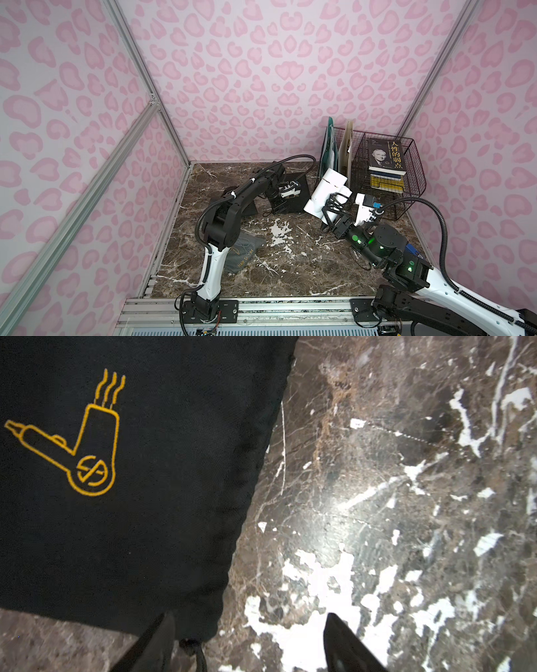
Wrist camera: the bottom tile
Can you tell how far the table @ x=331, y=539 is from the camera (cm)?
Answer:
17.0
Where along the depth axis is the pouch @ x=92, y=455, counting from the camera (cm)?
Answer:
12.4
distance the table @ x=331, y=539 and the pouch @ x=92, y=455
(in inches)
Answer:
6.6
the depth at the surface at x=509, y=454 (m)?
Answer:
0.193
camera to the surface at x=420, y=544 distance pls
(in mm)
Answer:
186
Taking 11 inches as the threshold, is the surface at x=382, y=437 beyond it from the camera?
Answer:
no
